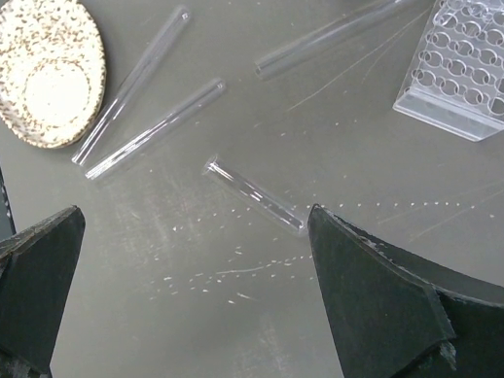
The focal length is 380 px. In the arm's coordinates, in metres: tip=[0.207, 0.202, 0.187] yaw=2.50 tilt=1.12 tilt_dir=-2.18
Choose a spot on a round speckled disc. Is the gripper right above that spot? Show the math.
Round speckled disc: at (44, 55)
Where the gripper would land: (208, 241)
Error right in the image ≈ -0.158 m
Error up in the image ≈ 0.173 m
Image right, in the arm's axes = (cos(yaw), sin(yaw)) = (cos(2.50), sin(2.50)) = (-0.801, 0.598)
Image up, in the arm's axes = (-sin(yaw), cos(yaw)) = (-0.598, -0.801)
Move = error right · image right + error up · image up = -0.158 · (-0.801, 0.598) + 0.173 · (-0.598, -0.801) = (0.023, -0.233) m
Goal = tip + move = (0.207, 0.202) + (0.023, -0.233) = (0.230, -0.031) m
Length of the move = √(0.023² + (-0.233)²) = 0.234 m
Lined up (within 0.02 m)? 0.234 ≥ 0.02, so no
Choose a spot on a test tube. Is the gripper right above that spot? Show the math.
Test tube: at (290, 55)
Where the gripper would land: (208, 241)
Error right in the image ≈ 0.075 m
Error up in the image ≈ 0.168 m
Image right, in the arm's axes = (cos(yaw), sin(yaw)) = (cos(2.50), sin(2.50)) = (-0.801, 0.598)
Image up, in the arm's axes = (-sin(yaw), cos(yaw)) = (-0.598, -0.801)
Move = error right · image right + error up · image up = 0.075 · (-0.801, 0.598) + 0.168 · (-0.598, -0.801) = (-0.161, -0.090) m
Goal = tip + move = (0.207, 0.202) + (-0.161, -0.090) = (0.046, 0.112) m
Length of the move = √((-0.161)² + (-0.090)²) = 0.184 m
Lined up (within 0.02 m)? 0.184 ≥ 0.02, so no
